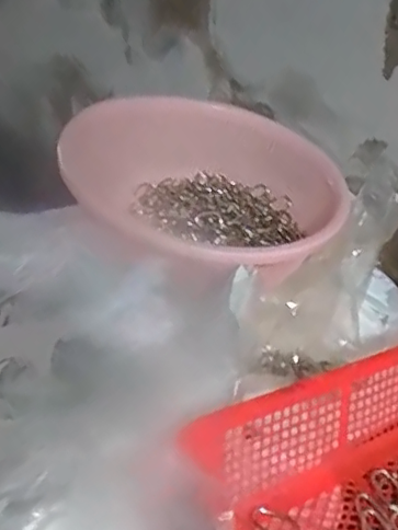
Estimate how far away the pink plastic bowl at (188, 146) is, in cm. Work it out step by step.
Edges: (62, 131), (344, 225)
Actual span ≈ 30.3 cm
Span in the image = √((344 - 62)² + (225 - 131)²) = 297 px
Focal length ≈ 640 px
Distance = focal length · actual span / span in the image = 640 · 30.3 / 297 = 65.3 cm
